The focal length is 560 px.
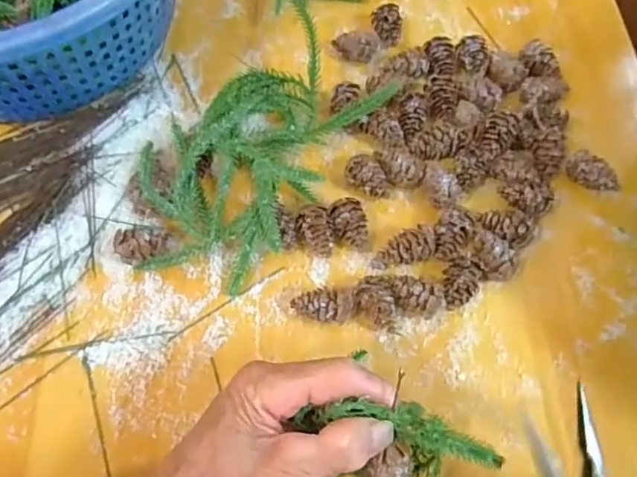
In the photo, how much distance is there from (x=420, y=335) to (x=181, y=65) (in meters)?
0.274

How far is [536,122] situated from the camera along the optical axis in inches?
15.11

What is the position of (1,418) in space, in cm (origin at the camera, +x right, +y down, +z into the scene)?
(-18.0, 10.2, 31.6)

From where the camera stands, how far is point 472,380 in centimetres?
32.6

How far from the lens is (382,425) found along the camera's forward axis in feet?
0.844

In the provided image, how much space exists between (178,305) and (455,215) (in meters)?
0.182

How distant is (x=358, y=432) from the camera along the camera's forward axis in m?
0.249

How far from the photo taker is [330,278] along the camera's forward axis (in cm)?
35.3

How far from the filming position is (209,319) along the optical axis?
1.121 feet

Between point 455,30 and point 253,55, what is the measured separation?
0.164m

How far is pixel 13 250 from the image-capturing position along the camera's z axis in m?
0.355

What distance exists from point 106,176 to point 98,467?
18.4cm

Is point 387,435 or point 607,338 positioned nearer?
point 387,435

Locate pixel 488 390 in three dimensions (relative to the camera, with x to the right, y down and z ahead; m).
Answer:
(0.099, 0.088, 0.323)

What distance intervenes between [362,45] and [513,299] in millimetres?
217

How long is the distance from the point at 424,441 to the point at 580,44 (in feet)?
1.157

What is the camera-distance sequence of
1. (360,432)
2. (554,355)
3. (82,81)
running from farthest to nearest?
(82,81) → (554,355) → (360,432)

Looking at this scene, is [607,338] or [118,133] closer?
[607,338]

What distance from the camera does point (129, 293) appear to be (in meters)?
0.347

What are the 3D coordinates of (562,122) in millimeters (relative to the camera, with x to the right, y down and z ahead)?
(171, -81, 389)

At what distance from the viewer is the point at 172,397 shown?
321 millimetres

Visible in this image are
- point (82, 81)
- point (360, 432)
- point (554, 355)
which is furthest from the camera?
point (82, 81)

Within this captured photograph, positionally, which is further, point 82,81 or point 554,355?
point 82,81
